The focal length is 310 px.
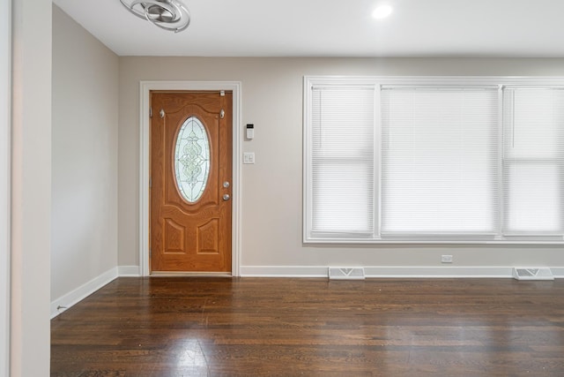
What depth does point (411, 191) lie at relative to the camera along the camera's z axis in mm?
3531

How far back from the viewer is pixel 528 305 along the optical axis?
2.72 meters

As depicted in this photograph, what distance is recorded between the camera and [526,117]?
138 inches

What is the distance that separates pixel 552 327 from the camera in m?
2.31

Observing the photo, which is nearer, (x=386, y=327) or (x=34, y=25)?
(x=34, y=25)

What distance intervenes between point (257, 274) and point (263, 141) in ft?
4.89

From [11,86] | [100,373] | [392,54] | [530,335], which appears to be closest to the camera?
[11,86]

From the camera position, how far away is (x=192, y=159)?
3.54 meters

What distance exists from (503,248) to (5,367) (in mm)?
4261

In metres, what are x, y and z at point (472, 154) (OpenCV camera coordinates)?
(2.14, -0.38, 3.51)

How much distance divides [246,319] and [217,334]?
30 centimetres

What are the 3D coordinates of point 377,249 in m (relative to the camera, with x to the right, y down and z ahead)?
(1.09, 0.69, 3.55)

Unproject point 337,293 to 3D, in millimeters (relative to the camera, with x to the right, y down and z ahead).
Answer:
(537, 1006, 3004)

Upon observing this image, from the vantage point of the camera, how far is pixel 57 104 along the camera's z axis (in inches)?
99.6

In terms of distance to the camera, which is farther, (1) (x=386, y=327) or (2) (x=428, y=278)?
(2) (x=428, y=278)

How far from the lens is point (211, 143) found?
11.6 ft

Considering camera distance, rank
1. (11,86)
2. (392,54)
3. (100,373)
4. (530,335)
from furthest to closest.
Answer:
(392,54)
(530,335)
(100,373)
(11,86)

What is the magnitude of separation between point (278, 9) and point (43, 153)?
208 cm

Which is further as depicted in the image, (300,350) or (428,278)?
(428,278)

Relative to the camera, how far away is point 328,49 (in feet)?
10.8

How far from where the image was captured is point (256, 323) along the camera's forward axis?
92.5 inches

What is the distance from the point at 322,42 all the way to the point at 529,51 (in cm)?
227

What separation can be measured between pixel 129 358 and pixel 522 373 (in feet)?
7.46
